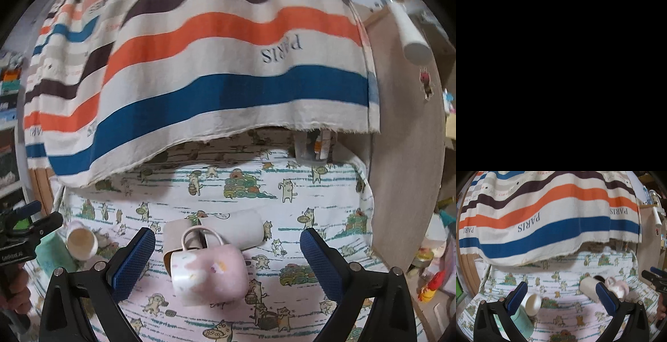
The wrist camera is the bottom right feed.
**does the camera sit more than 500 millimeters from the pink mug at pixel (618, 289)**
no

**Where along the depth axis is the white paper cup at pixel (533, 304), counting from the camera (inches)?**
9.6 inches

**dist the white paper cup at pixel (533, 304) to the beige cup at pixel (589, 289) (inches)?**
8.4 inches

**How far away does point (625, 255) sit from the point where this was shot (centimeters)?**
39.0 centimeters

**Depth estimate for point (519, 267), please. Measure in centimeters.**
35.4 centimeters

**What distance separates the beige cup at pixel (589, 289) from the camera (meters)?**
0.281 meters

